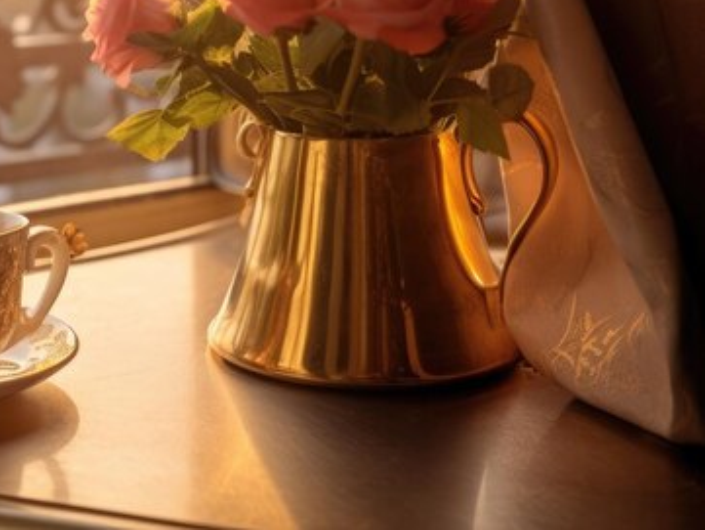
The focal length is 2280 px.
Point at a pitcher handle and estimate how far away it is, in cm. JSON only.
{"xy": [539, 198], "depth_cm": 107.0}
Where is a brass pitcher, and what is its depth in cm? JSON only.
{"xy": [366, 265], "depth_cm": 105.8}
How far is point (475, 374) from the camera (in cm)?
107.3
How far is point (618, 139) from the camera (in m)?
1.018
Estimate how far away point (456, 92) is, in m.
1.044
